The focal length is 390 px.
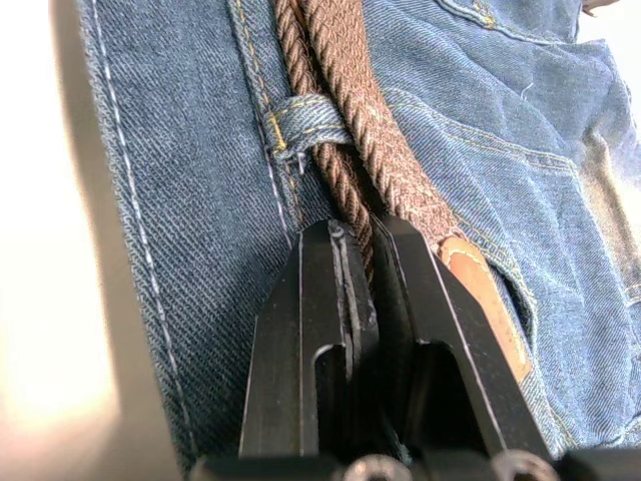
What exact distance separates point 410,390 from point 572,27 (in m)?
0.330

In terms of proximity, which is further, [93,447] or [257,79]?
[257,79]

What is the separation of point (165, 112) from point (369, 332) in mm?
65

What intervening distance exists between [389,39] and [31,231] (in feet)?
0.430

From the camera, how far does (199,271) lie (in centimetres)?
8.2

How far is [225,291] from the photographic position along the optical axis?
84 millimetres

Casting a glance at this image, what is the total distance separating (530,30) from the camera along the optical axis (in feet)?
0.828

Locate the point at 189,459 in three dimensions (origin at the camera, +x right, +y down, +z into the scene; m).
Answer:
(-0.024, 0.041, 0.072)

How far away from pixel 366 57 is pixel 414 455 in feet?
0.318

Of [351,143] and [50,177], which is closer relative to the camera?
[50,177]

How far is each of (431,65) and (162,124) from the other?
0.367ft

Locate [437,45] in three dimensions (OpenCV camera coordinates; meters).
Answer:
(0.047, -0.077, 0.162)

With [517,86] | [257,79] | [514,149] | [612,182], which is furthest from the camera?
[612,182]

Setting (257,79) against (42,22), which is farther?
(257,79)

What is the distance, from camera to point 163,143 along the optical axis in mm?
87

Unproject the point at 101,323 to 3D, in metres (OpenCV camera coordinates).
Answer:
(-0.042, 0.017, 0.075)

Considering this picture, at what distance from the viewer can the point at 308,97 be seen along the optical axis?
98mm

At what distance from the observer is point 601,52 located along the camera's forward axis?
284 millimetres

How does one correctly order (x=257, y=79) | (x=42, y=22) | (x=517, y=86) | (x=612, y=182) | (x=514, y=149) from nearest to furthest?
(x=42, y=22), (x=257, y=79), (x=514, y=149), (x=517, y=86), (x=612, y=182)

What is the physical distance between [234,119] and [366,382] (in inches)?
2.77

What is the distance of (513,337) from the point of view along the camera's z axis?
3.80 inches

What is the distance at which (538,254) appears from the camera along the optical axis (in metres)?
0.154

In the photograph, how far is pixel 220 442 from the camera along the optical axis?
74 mm
